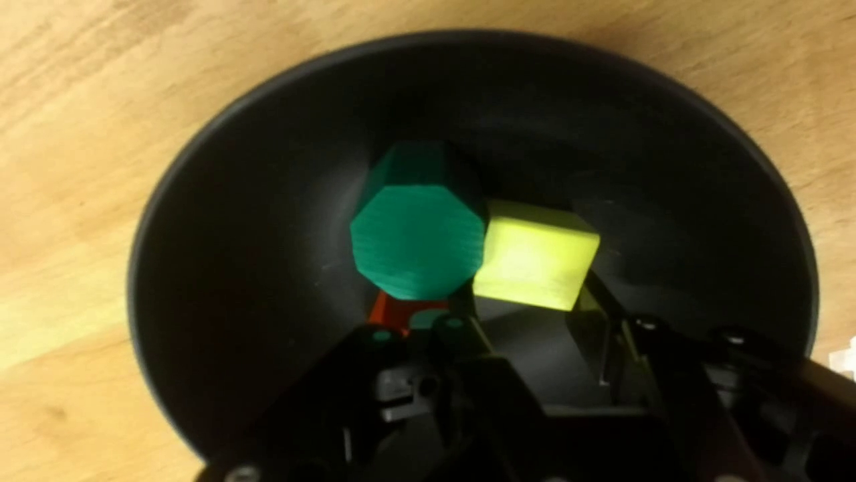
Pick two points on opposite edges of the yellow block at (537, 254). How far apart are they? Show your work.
Actual span ≈ 3.2 cm
Opposite edges: (528, 304), (547, 209)
Apparent span = √((547 - 528)² + (304 - 209)²) = 97 px
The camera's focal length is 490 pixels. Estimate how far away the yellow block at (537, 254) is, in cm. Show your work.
Depth = focal length × actual span / apparent span = 490 × 3.2 / 97 = 16.2 cm
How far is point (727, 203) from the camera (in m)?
0.13
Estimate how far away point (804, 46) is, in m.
0.14
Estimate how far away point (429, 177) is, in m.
0.13
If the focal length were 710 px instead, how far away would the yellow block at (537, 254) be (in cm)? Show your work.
Depth = focal length × actual span / apparent span = 710 × 3.2 / 97 = 23.4 cm
